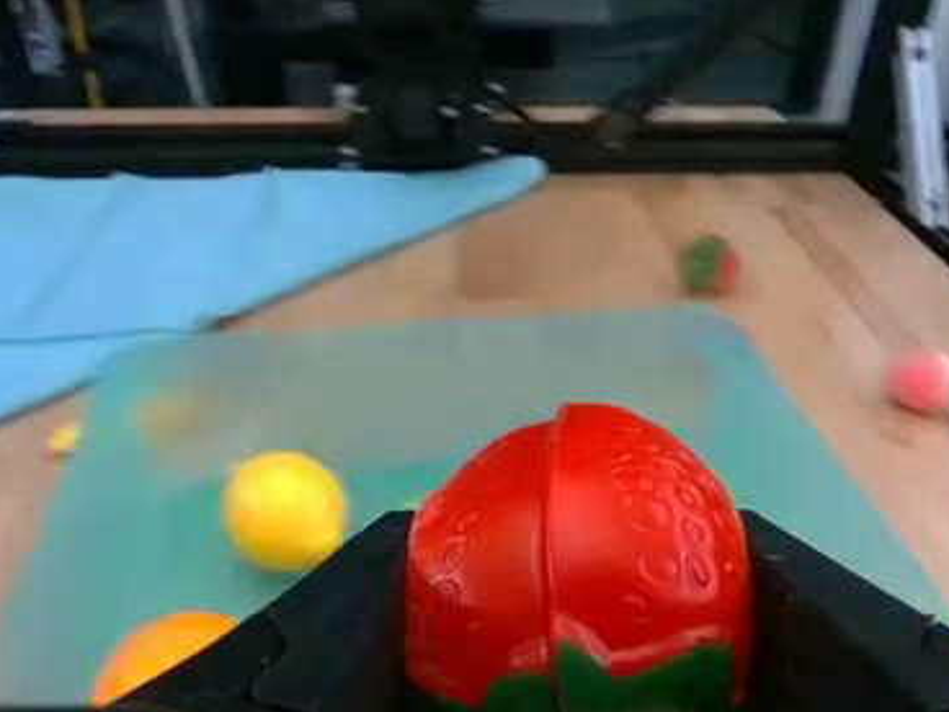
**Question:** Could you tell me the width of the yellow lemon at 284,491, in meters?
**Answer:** 0.044m

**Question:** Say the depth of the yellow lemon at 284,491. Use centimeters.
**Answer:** 29.9cm

